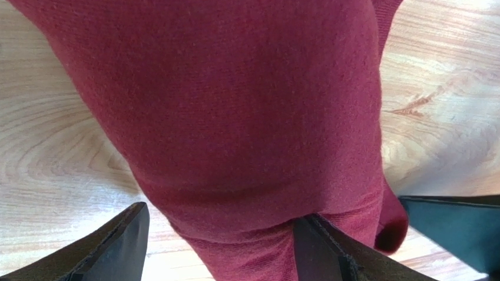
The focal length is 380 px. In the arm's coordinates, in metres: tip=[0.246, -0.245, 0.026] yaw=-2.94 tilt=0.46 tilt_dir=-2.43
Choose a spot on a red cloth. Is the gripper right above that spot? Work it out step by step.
Red cloth: at (218, 42)
Spot straight below the gripper: (220, 213)
Gap right in the picture ≈ -0.003 m
Gap up in the picture ≈ 0.070 m
Picture right, in the arm's axes = (cos(yaw), sin(yaw)) = (cos(-2.94), sin(-2.94)) = (-0.980, -0.200)
Picture up, in the arm's axes = (-sin(yaw), cos(yaw)) = (0.200, -0.980)
Move = gap right × picture right + gap up × picture up = -0.003 × (-0.980, -0.200) + 0.070 × (0.200, -0.980) = (0.017, -0.068) m
New position = tip + move = (0.246, -0.245) + (0.017, -0.068) = (0.263, -0.313) m
Length of the move = √(0.017² + (-0.068)²) = 0.070 m
Lined up (within 0.02 m)? 0.070 ≥ 0.02, so no
